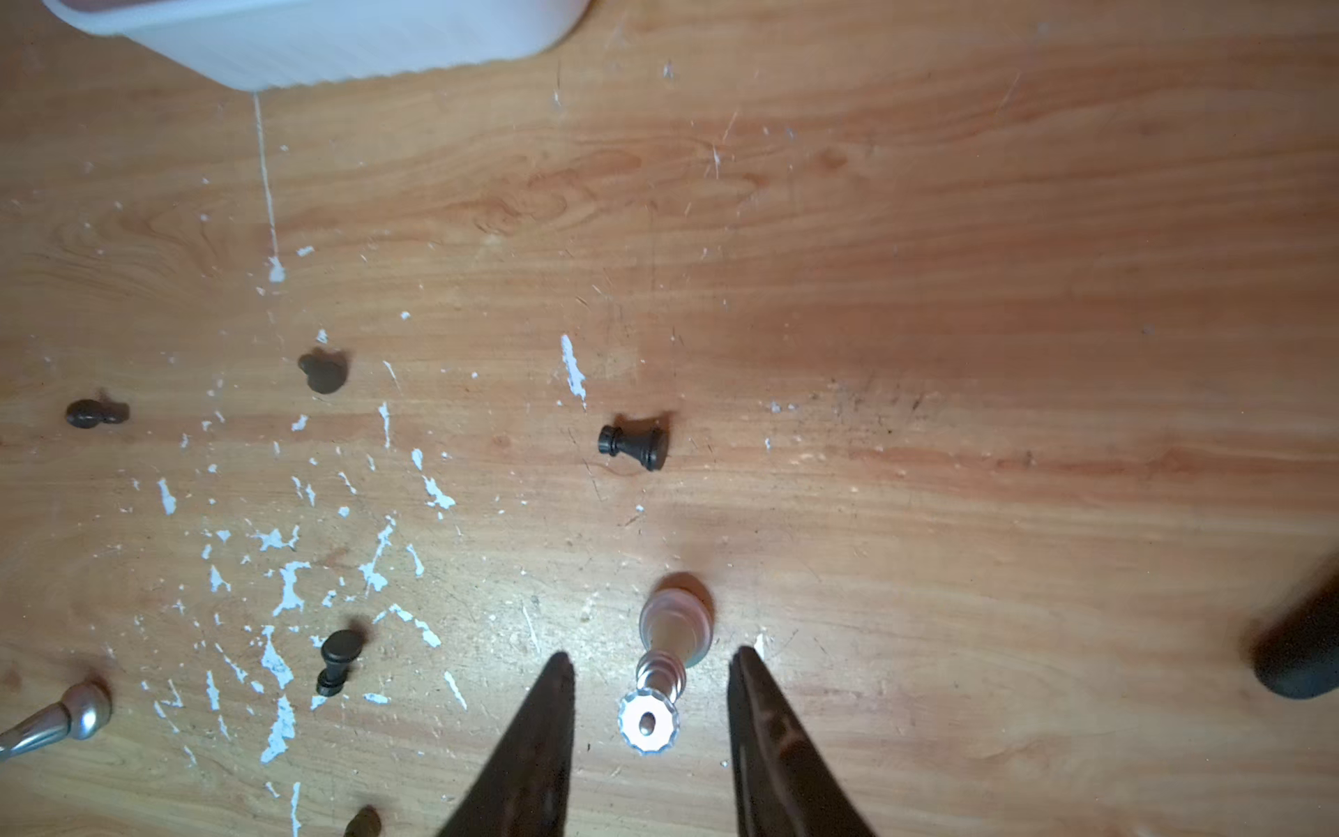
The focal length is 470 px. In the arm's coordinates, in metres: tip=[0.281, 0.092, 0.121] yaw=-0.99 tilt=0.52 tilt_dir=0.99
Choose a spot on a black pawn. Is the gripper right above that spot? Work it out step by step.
Black pawn: pixel (341, 646)
Where the gripper would land: (713, 536)
Error right in the image ≈ -0.181 m
Error up in the image ≈ -0.059 m
Image right, in the arm's axes = (cos(yaw), sin(yaw)) = (cos(-0.99), sin(-0.99)) = (0.549, -0.836)
Image up, in the arm's axes = (-sin(yaw), cos(yaw)) = (0.836, 0.549)
Move = error right × image right + error up × image up = -0.181 × (0.549, -0.836) + (-0.059) × (0.836, 0.549) = (-0.149, 0.119) m
Goal = tip + move = (0.281, 0.092) + (-0.149, 0.119) = (0.132, 0.211) m
Length of the move = √((-0.149)² + 0.119²) = 0.191 m
Lined up (within 0.02 m)? 0.191 ≥ 0.02, so no
